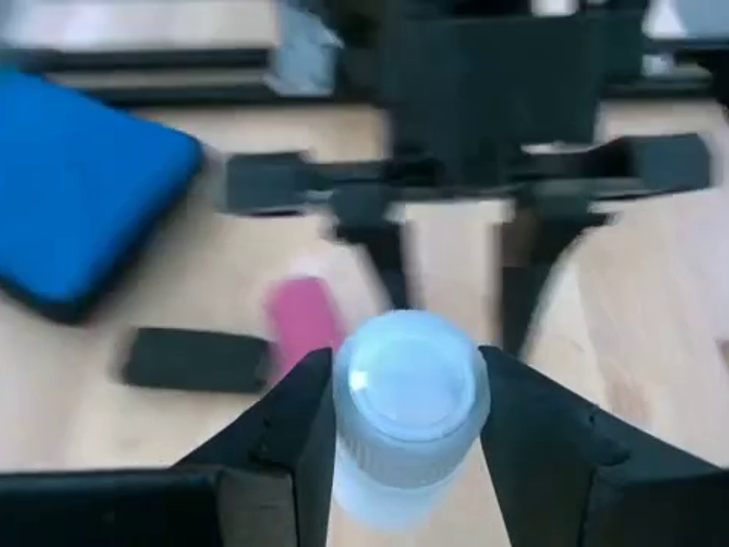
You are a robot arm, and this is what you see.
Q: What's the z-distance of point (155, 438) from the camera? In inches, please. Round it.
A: 13 inches
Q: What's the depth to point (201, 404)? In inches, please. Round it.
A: 13 inches
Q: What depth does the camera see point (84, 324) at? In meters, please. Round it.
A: 0.36 meters
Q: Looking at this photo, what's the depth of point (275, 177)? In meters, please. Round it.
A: 0.16 meters
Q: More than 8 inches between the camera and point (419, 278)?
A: yep
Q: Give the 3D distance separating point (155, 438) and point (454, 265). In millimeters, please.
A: 248 millimeters
